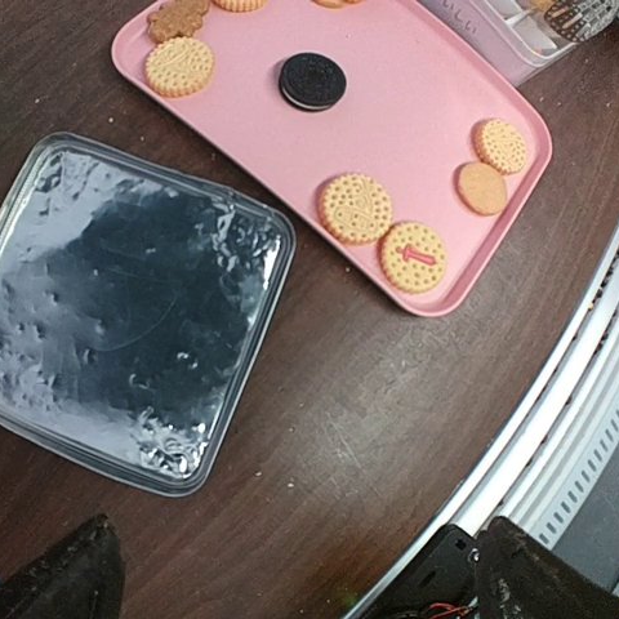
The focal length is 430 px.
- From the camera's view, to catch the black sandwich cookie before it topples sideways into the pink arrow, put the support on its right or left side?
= right
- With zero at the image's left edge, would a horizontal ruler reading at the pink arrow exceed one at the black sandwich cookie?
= yes
